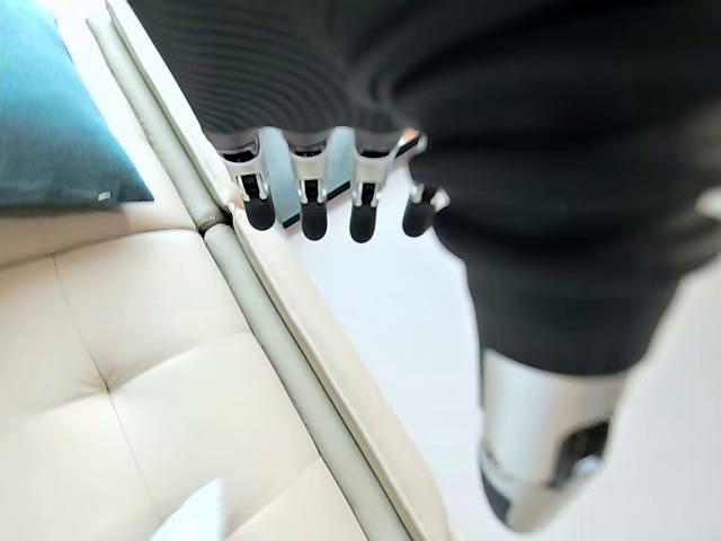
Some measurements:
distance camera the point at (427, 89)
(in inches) Around 3 inches
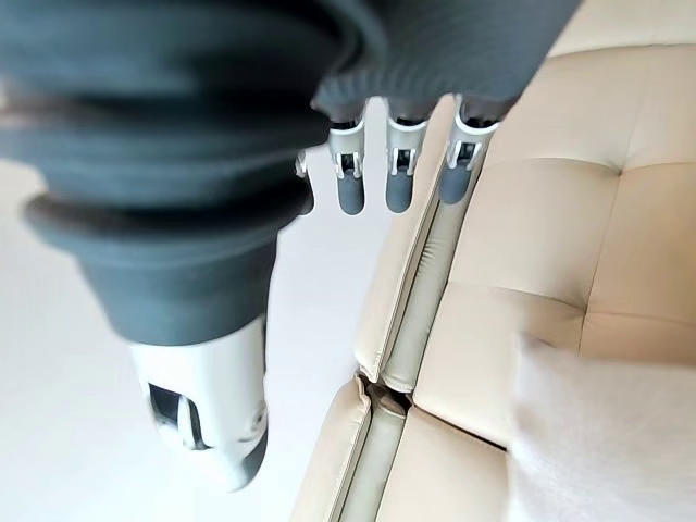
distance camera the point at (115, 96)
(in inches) Around 2 inches
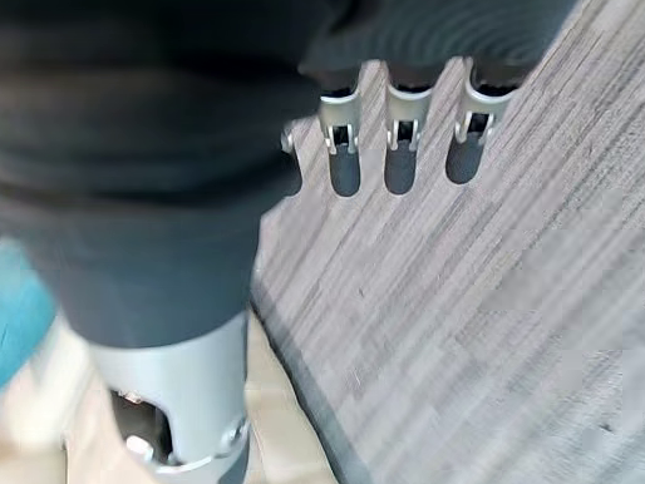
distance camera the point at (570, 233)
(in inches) Around 24 inches
